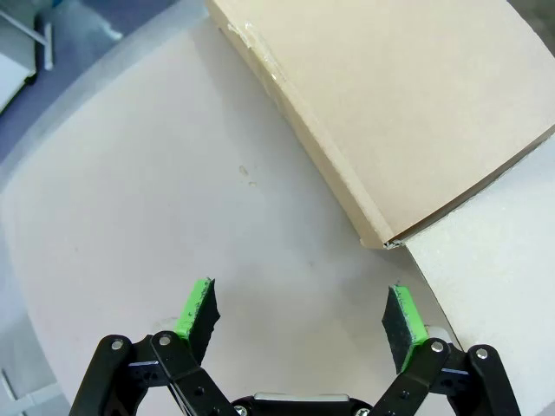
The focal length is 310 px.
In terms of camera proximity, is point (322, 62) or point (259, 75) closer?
point (322, 62)

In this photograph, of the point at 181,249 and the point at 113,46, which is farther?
the point at 113,46

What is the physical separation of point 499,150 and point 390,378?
19.5 cm

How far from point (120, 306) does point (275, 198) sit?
0.18 metres

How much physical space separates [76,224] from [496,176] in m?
0.35

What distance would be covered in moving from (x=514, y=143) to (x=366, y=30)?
0.280 feet

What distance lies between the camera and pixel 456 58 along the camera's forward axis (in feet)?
0.37

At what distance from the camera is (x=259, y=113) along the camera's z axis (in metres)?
0.26

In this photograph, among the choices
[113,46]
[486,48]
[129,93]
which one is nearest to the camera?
[486,48]

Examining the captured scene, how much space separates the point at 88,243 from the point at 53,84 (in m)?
1.79

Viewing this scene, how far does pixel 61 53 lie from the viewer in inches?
56.88

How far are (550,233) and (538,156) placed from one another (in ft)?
0.13

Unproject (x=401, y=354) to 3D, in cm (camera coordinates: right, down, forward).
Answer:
(5.2, 5.9, 11.6)

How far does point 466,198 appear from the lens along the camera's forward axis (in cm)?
12.1

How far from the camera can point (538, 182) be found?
0.12 meters

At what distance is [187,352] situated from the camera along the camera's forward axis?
0.10 metres

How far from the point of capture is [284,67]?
0.14m

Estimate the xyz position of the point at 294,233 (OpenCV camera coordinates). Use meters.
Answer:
(0.013, 0.016, 0.243)

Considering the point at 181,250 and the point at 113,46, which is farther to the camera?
the point at 113,46

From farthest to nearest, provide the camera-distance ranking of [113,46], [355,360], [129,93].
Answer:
[113,46]
[129,93]
[355,360]

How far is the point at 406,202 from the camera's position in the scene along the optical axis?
12.6 cm

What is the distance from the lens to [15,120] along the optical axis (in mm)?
1419

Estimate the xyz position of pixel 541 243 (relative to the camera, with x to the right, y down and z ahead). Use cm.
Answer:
(12.7, 1.5, 11.3)
